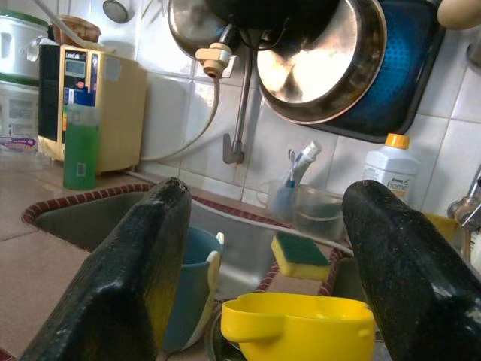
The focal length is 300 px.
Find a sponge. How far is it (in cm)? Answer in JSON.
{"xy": [299, 259], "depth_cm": 44.9}
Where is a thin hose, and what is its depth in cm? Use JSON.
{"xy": [192, 141], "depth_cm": 76.7}
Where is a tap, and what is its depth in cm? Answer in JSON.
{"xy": [464, 210], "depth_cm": 54.9}
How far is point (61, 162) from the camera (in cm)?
77.0
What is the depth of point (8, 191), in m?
0.554
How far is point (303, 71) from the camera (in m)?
0.590
